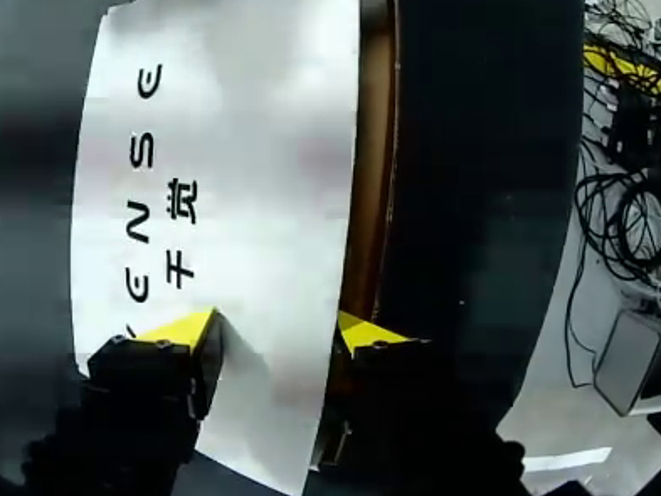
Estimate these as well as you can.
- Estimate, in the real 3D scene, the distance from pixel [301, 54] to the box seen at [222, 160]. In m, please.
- 0.038m
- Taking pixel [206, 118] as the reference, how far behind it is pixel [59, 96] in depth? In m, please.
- 0.082m
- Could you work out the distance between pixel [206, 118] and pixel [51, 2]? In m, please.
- 0.260m
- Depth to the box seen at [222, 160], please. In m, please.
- 0.096m
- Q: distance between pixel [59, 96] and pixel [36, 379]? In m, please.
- 0.245m
